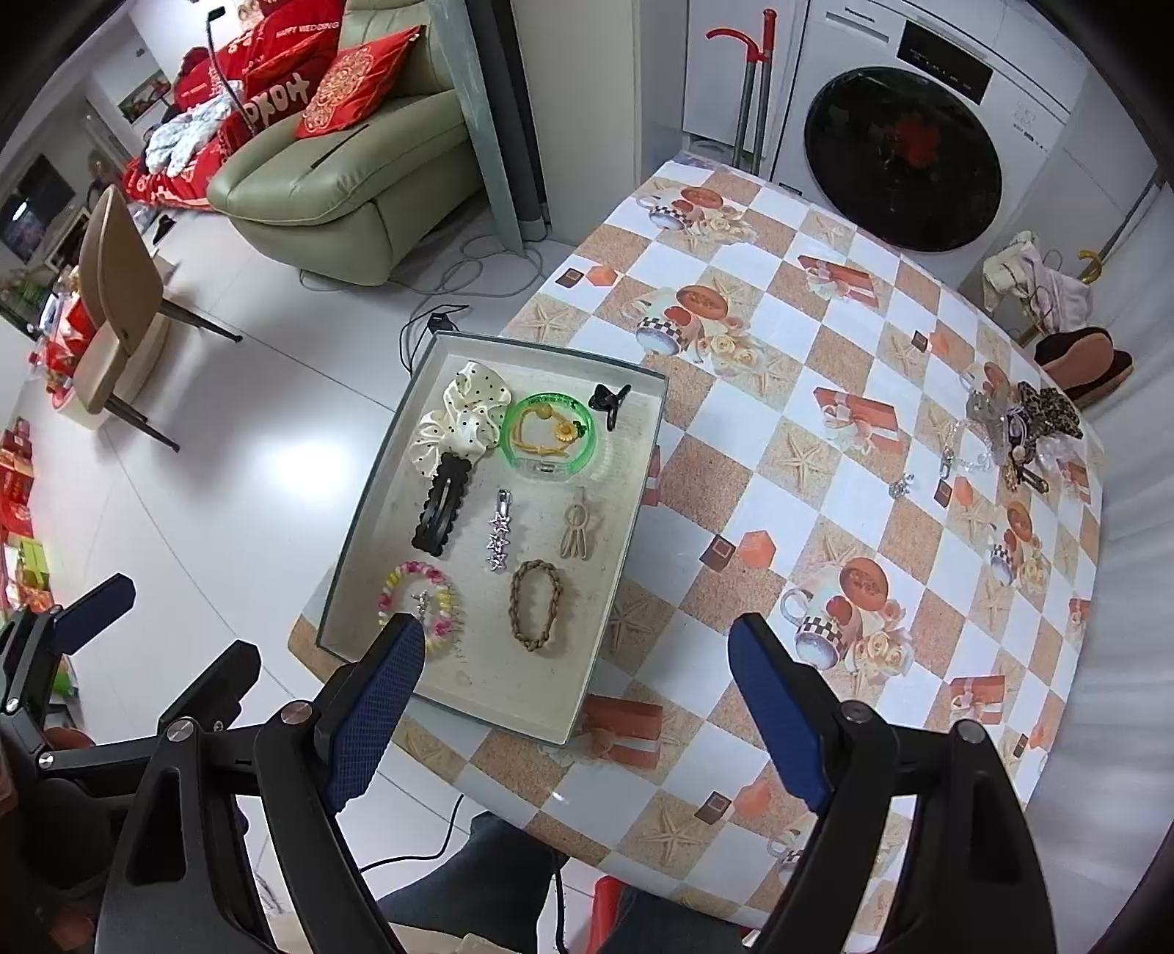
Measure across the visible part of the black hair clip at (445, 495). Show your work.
Physical span: about 7.9 cm
Opposite edges: (425, 551), (459, 457)
Apparent span = sqrt((459 - 425)^2 + (551 - 457)^2) = 100 px
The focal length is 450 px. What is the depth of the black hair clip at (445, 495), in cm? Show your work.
Distance = focal length * physical span / apparent span = 450 * 7.9 / 100 = 35.5 cm
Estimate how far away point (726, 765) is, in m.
0.289
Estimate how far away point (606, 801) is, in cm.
28.7
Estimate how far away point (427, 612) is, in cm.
33.2
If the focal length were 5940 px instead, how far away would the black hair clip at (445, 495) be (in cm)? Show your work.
Distance = focal length * physical span / apparent span = 5940 * 7.9 / 100 = 469.3 cm
